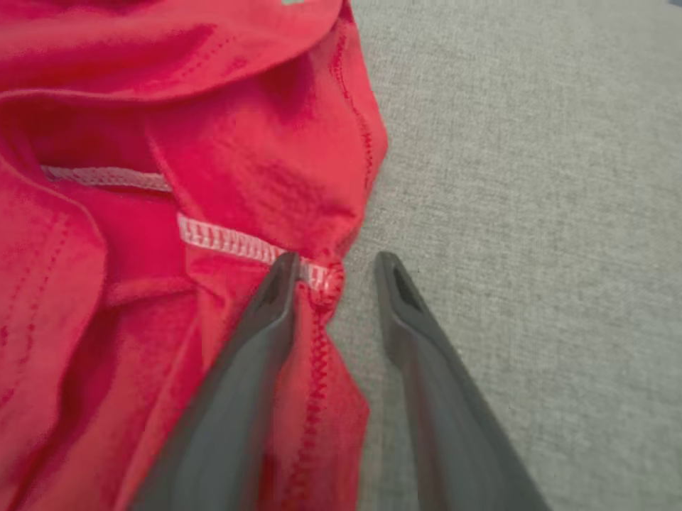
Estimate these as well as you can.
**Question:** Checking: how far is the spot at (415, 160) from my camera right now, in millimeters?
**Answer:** 111mm.

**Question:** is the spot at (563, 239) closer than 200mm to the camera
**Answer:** Yes.

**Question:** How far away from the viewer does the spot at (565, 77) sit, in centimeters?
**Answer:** 13.0cm.

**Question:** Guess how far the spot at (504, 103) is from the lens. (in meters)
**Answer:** 0.122m.

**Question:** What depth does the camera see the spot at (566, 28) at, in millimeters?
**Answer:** 146mm.

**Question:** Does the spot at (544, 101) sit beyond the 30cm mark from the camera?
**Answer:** No.

